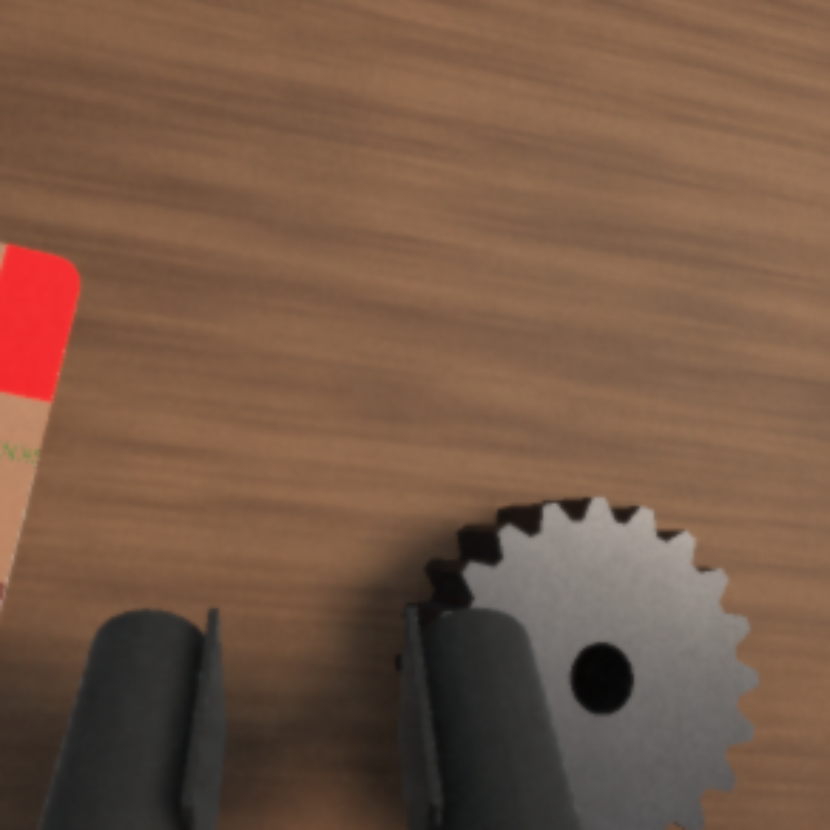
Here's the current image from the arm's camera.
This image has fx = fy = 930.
**Question:** The gear — how much sideways and how much up or down to line up, in cm?
**Answer:** 3.4 cm right; 1.0 cm down.

**Question:** Are the gripper fingertips closer than 10 cm to the spot at (x=760, y=308)? Reply YES or NO.
**Answer:** YES.

**Question:** How far ahead, along the approach direction, is the gear from the gripper fingers, in cm?
**Answer:** 0.7 cm.

**Question:** Tell the distance of the fingers tips to the spot at (x=75, y=86). Measure in cm.
**Answer:** 7.2 cm.

